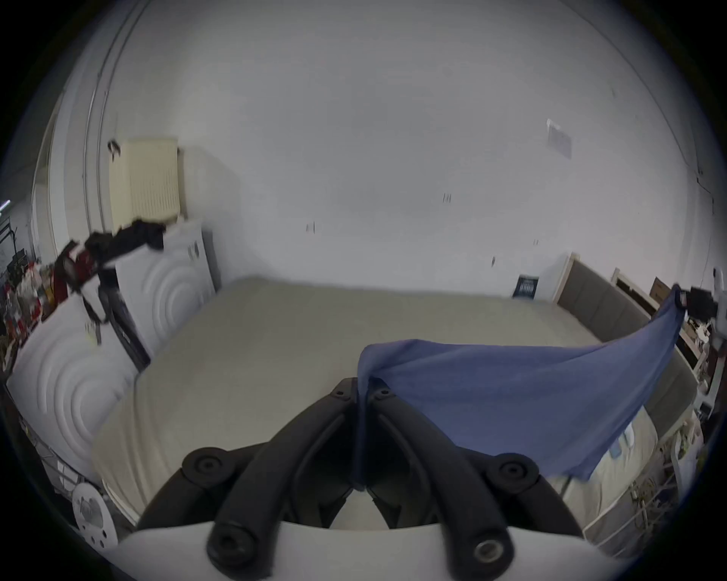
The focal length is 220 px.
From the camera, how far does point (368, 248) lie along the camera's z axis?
1.039 meters

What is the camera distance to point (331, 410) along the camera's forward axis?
0.079 meters

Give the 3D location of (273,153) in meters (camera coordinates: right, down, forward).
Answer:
(-0.431, -0.657, 0.824)

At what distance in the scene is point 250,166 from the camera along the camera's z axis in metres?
0.852

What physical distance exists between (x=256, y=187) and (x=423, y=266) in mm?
940

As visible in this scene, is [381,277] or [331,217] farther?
[381,277]

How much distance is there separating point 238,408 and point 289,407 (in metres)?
0.140

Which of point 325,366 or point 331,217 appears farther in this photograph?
point 331,217

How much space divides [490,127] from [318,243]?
1.043 metres

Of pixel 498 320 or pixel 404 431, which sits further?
pixel 498 320

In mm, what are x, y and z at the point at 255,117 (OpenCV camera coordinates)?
(-528, -846, 723)

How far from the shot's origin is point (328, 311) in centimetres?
85.4

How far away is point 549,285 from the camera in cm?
107.5

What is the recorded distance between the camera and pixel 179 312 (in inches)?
29.96

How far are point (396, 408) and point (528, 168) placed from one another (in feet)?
4.210

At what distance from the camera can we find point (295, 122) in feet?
2.469

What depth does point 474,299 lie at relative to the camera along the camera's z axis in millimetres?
1012
